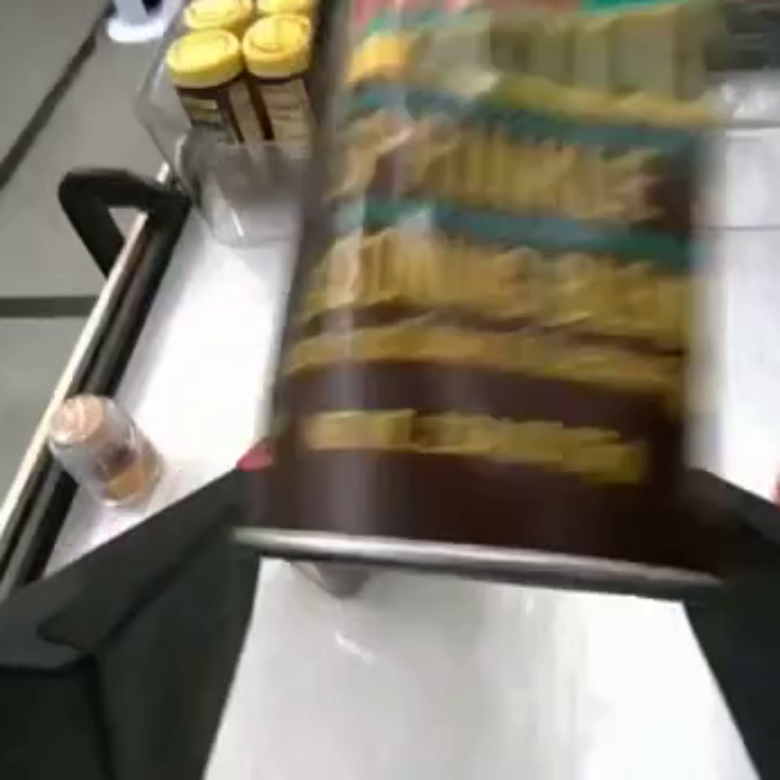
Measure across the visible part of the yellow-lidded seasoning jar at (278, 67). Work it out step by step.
Real size ≈ 7.5 cm
Edges: (277, 17), (280, 141)
Size in the image = √((280 − 277)² + (141 − 17)²) = 124 px
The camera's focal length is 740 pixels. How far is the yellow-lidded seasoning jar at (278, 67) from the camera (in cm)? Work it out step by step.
Depth = focal length × real size ÷ size in the image = 740 × 7.5 ÷ 124 = 44.8 cm
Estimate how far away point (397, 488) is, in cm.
7.1
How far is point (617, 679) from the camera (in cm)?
31.1
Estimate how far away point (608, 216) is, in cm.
7.6
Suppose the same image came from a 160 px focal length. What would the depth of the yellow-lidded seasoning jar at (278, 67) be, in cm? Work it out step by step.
Depth = focal length × real size ÷ size in the image = 160 × 7.5 ÷ 124 = 9.7 cm
